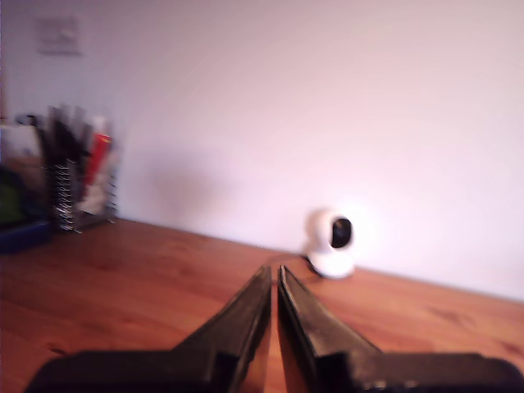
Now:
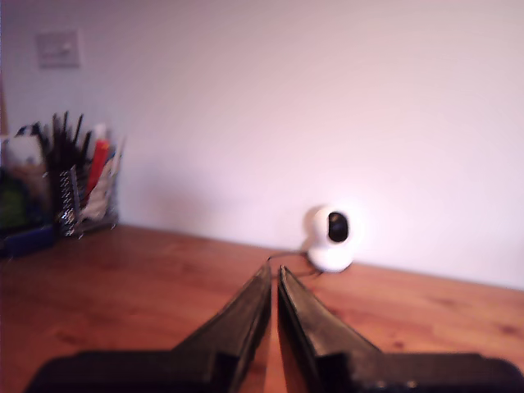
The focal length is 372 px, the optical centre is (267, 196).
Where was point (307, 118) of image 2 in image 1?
[312, 119]
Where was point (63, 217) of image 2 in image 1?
[60, 211]
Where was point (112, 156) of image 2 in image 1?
[112, 148]
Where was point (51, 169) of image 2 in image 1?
[48, 162]
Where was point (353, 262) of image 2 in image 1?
[354, 269]
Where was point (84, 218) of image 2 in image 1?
[82, 213]
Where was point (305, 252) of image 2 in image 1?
[306, 255]
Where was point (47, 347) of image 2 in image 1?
[40, 356]
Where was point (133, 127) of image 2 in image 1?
[133, 121]
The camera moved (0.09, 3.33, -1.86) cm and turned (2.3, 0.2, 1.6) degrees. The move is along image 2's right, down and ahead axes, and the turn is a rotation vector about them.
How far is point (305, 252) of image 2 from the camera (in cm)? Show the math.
Same point in image 1: (306, 255)
Lens distortion: small
Without the rotation = (306, 255) rotated by (-2.3, -0.2, -1.6) degrees = (307, 269)
Disparity in y = 269 - 252 = 17 px
Pixels from centre = 269 - 196 = 73 px
Depth = (focal length * move down - pixels from centre * move ahead) / disparity = (372 * 3.33 - 73 * (-1.86)) / 17 = (1238.76 - (-135.78)) / 17 = 1374.54 / 17 = 80.9 cm
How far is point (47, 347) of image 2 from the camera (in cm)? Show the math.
Same point in image 1: (40, 356)
Lens distortion: small
Without the rotation = (40, 356) rotated by (-2.3, -0.2, -1.6) degrees = (39, 381)
Disparity in y = 381 - 347 = 34 px
Pixels from centre = 381 - 196 = 185 px
Depth = (focal length * move down - pixels from centre * move ahead) / disparity = (372 * 3.33 - 185 * (-1.86)) / 34 = (1238.76 - (-344.1)) / 34 = 1582.86 / 34 = 46.6 cm
